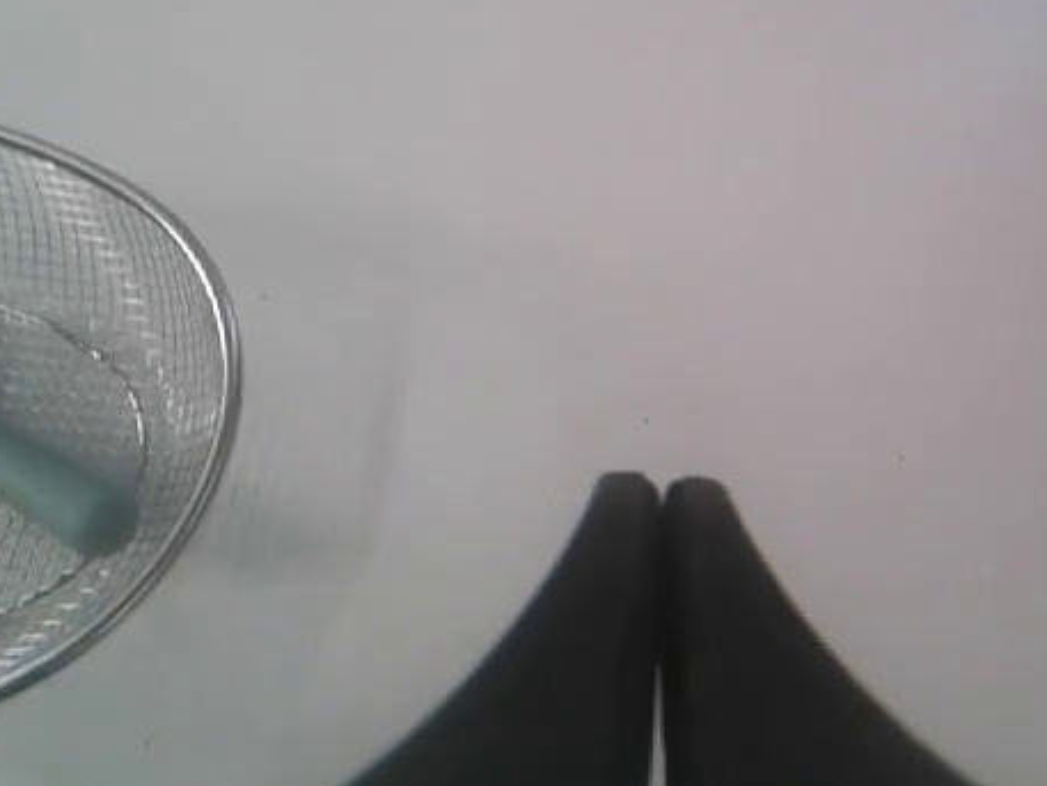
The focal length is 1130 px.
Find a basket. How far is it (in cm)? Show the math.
Position in the image: (216, 312)
Endpoints: (87, 161), (87, 647)
Apparent size = 647 - 161 = 486 px
Actual size ≈ 17.8 cm
Depth = focal length * actual size / apparent size = 1130 * 17.8 / 486 = 41.4 cm
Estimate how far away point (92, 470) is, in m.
0.430
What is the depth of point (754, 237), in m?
0.502
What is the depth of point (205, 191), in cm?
49.7
